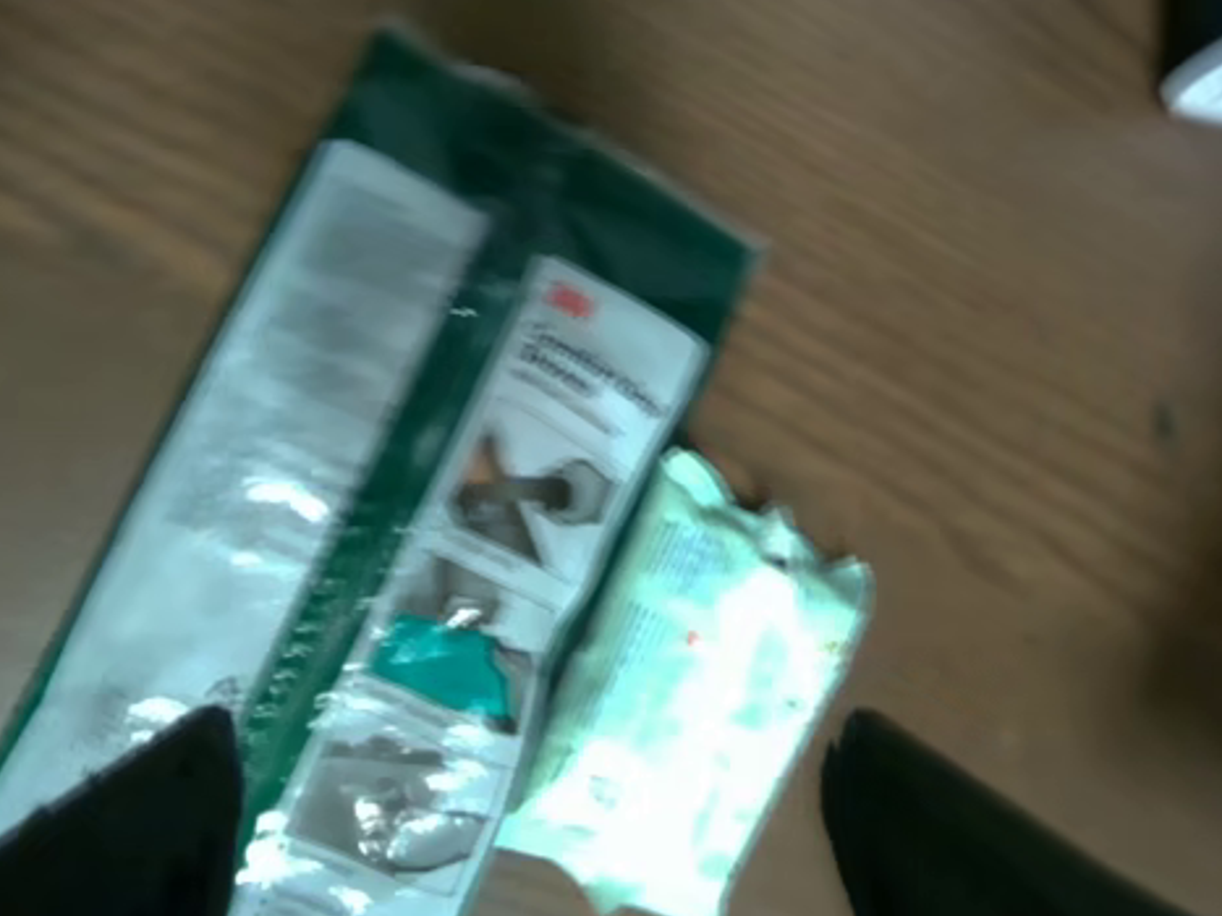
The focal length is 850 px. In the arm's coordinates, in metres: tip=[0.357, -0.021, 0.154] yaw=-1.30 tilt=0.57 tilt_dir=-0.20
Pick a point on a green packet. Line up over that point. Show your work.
Green packet: pixel (459, 359)
Going straight down, the gripper lands at: (372, 595)
Error right in the picture: about 0.023 m
Error up in the picture: about 0.067 m
Picture right, in the arm's axes = (cos(yaw), sin(yaw)) = (cos(-1.30), sin(-1.30)) = (0.267, -0.964)
Picture up, in the arm's axes = (-sin(yaw), cos(yaw)) = (0.964, 0.267)
Move = error right * picture right + error up * picture up = 0.023 * (0.267, -0.964) + 0.067 * (0.964, 0.267) = (0.071, -0.004) m
New position = tip + move = (0.357, -0.021) + (0.071, -0.004) = (0.428, -0.025) m
Distance to move = sqrt(0.071^2 + (-0.004)^2) = 0.071 m
Lined up already (within 0.02 m)? 0.071 >= 0.02, so no
